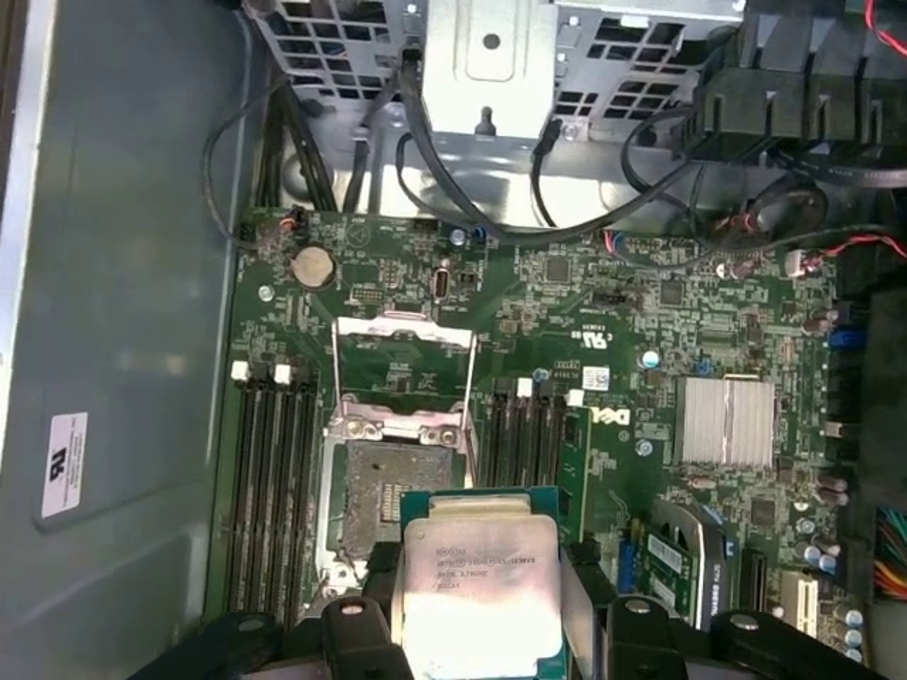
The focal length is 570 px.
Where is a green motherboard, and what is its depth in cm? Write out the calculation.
Position in the image: (603, 361)
Edges: (223, 415), (822, 438)
Size in the image = √((822 - 223)² + (438 - 415)²) = 599 px
Actual size ≈ 30.0 cm
Depth = focal length × actual size / size in the image = 570 × 30.0 / 599 = 28.5 cm
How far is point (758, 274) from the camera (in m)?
0.285
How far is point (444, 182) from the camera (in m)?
0.235
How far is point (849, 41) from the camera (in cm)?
21.2
